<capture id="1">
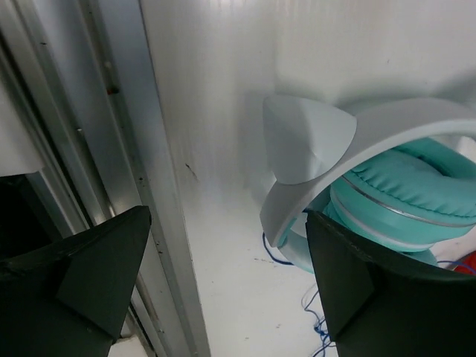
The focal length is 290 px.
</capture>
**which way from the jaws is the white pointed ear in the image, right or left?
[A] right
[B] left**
A

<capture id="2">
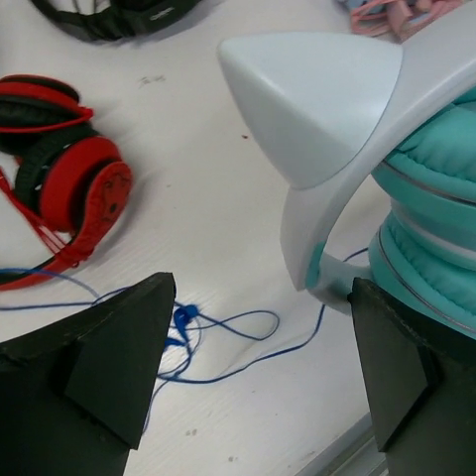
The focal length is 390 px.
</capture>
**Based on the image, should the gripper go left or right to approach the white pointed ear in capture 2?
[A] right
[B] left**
A

